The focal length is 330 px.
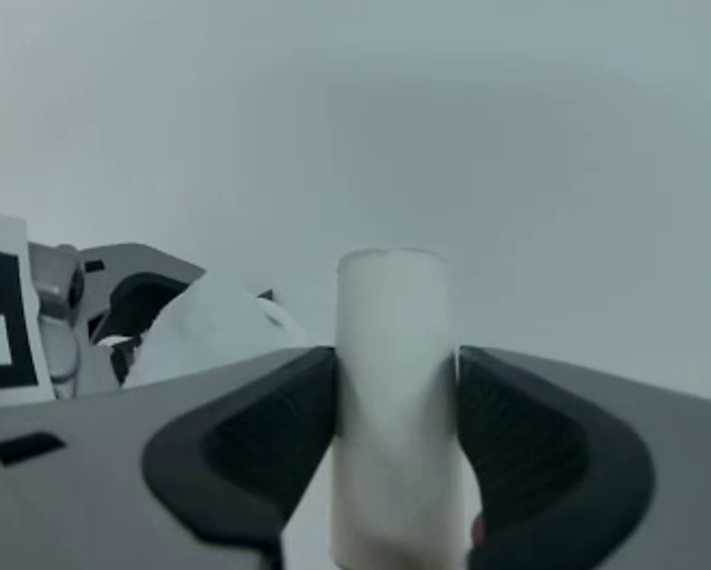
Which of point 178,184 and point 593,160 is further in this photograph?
point 178,184

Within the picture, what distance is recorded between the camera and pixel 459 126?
0.273m

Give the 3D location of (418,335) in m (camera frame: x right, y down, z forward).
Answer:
(0.021, 0.017, 0.111)

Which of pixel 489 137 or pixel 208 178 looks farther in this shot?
pixel 208 178

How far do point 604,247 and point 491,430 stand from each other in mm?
271

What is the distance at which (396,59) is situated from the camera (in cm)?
27.2

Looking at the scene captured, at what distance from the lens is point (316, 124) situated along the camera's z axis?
0.302m

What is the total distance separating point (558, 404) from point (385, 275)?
6.5 centimetres

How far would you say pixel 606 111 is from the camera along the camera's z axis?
236 millimetres

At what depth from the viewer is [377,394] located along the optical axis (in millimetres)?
114

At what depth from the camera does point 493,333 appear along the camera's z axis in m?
0.303

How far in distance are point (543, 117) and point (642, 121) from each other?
11.6cm

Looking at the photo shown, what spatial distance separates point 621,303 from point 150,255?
39.9 cm

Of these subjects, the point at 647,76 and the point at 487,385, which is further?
the point at 647,76

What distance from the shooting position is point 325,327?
13.31 inches

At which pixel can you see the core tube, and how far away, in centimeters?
(398, 363), 11.2 centimeters

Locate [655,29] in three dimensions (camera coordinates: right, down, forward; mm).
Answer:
(342, -266, 197)

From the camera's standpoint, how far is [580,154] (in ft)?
0.826
